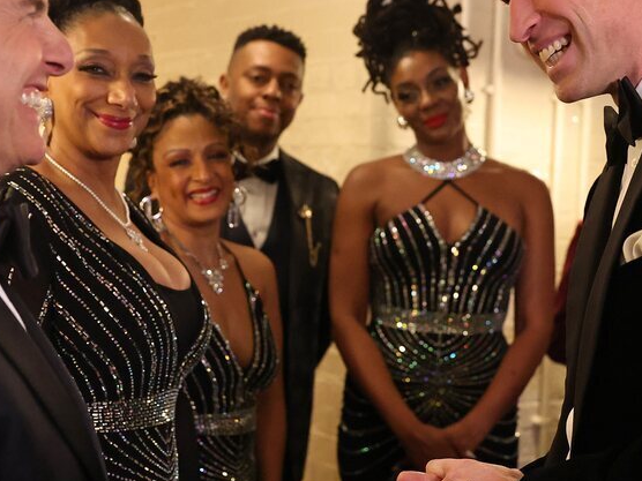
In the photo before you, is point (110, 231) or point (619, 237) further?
point (110, 231)

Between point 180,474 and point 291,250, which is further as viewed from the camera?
point 291,250

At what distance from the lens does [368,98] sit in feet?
13.5

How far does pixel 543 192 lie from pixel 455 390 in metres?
0.65

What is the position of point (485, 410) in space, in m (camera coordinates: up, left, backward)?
(-0.47, -0.46, -3.21)

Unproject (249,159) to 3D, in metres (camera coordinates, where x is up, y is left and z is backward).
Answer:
(0.23, 0.20, -3.21)

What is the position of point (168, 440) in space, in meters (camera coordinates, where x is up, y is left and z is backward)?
(-0.35, 0.27, -1.98)

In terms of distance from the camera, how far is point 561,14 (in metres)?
1.69

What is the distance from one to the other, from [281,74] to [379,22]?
41 cm

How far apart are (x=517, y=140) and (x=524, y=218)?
109 centimetres

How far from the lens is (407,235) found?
326cm

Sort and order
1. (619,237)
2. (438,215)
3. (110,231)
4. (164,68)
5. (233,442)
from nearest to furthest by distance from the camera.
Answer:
(619,237), (110,231), (233,442), (438,215), (164,68)

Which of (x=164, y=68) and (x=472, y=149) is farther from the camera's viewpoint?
(x=164, y=68)

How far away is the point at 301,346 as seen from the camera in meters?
3.42

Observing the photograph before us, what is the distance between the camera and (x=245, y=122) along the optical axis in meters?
3.66

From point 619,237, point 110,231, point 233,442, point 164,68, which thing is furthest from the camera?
point 164,68

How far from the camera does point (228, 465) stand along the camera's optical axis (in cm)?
263

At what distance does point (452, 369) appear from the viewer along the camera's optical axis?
3250 mm

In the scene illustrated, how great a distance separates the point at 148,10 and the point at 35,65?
14.4 ft

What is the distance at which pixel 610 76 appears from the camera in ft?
5.57

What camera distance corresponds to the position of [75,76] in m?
2.09

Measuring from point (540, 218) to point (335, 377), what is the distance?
4.01 ft

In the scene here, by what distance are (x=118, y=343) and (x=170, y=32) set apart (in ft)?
12.0
